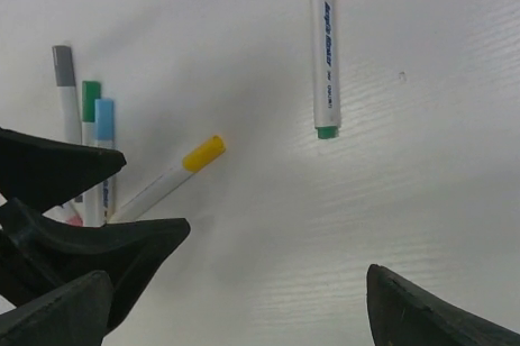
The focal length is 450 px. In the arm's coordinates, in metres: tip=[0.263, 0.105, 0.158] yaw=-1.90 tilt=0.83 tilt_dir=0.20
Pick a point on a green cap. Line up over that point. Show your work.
Green cap: at (89, 88)
Going straight down, the gripper lands at: (354, 215)
Offset right in the picture ~ -0.198 m
Offset up in the picture ~ 0.085 m
Picture right, in the arm's axes = (cos(yaw), sin(yaw)) = (cos(-1.90), sin(-1.90)) = (-0.323, -0.946)
Picture up, in the arm's axes = (-sin(yaw), cos(yaw)) = (0.946, -0.323)
Move = offset right * picture right + offset up * picture up = -0.198 * (-0.323, -0.946) + 0.085 * (0.946, -0.323) = (0.144, 0.160) m
Goal = tip + move = (0.263, 0.105) + (0.144, 0.160) = (0.407, 0.265) m
Length of the move = sqrt(0.144**2 + 0.160**2) = 0.215 m
Lined up to begin with (within 0.02 m)? 0.215 >= 0.02, so no
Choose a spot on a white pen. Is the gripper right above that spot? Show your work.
White pen: at (326, 97)
Going straight down, the gripper lands at: (354, 215)
Offset right in the picture ~ -0.015 m
Offset up in the picture ~ 0.069 m
Picture right, in the arm's axes = (cos(yaw), sin(yaw)) = (cos(-1.90), sin(-1.90)) = (-0.323, -0.946)
Picture up, in the arm's axes = (-sin(yaw), cos(yaw)) = (0.946, -0.323)
Move = offset right * picture right + offset up * picture up = -0.015 * (-0.323, -0.946) + 0.069 * (0.946, -0.323) = (0.070, -0.008) m
Goal = tip + move = (0.263, 0.105) + (0.070, -0.008) = (0.333, 0.097) m
Length of the move = sqrt(0.070**2 + (-0.008)**2) = 0.070 m
Lined up (within 0.02 m)? 0.070 >= 0.02, so no
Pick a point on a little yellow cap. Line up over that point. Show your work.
Little yellow cap: at (211, 149)
Going straight down, the gripper lands at: (354, 215)
Offset right in the picture ~ -0.095 m
Offset up in the picture ~ 0.039 m
Picture right, in the arm's axes = (cos(yaw), sin(yaw)) = (cos(-1.90), sin(-1.90)) = (-0.323, -0.946)
Picture up, in the arm's axes = (-sin(yaw), cos(yaw)) = (0.946, -0.323)
Move = offset right * picture right + offset up * picture up = -0.095 * (-0.323, -0.946) + 0.039 * (0.946, -0.323) = (0.068, 0.077) m
Goal = tip + move = (0.263, 0.105) + (0.068, 0.077) = (0.331, 0.182) m
Length of the move = sqrt(0.068**2 + 0.077**2) = 0.103 m
Lined up to begin with (within 0.02 m)? 0.103 >= 0.02, so no
